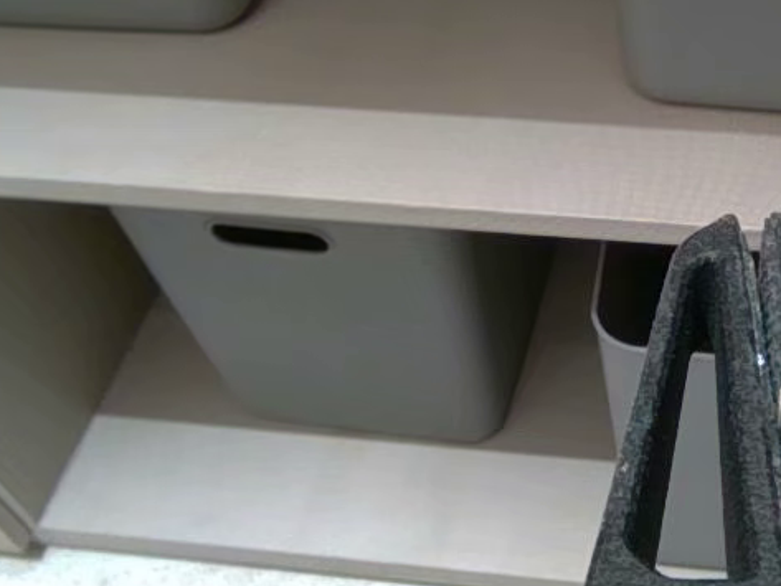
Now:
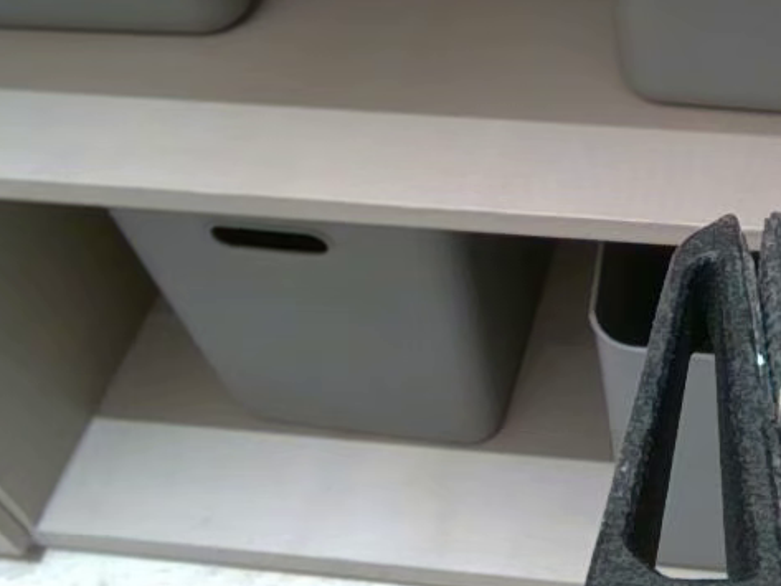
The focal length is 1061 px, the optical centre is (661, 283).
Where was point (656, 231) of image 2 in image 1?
[658, 231]
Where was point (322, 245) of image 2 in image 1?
[323, 243]
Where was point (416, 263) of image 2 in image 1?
[417, 261]
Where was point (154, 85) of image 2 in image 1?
[156, 83]
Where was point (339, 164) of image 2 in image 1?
[341, 163]
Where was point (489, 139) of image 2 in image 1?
[492, 138]
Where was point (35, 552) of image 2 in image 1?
[36, 549]
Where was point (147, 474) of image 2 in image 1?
[148, 472]
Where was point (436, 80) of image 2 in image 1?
[439, 79]
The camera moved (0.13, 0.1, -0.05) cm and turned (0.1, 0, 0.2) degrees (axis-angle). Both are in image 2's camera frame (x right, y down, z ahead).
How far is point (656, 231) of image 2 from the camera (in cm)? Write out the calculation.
In image 1: (658, 231)
Lens distortion: small
With the camera's turn undone = (658, 231) rotated by (-0.1, 0, -0.2) degrees = (658, 233)
Shift in x = 658 - 656 = 2 px, too small to triangulate
Estimated depth ≈ 52.5 cm
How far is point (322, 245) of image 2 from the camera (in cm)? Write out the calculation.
In image 1: (323, 243)
Lens distortion: small
With the camera's turn undone = (323, 243) rotated by (-0.1, 0, -0.2) degrees = (323, 246)
Shift in x = 323 - 322 = 1 px, too small to triangulate
Estimated depth ≈ 70.8 cm
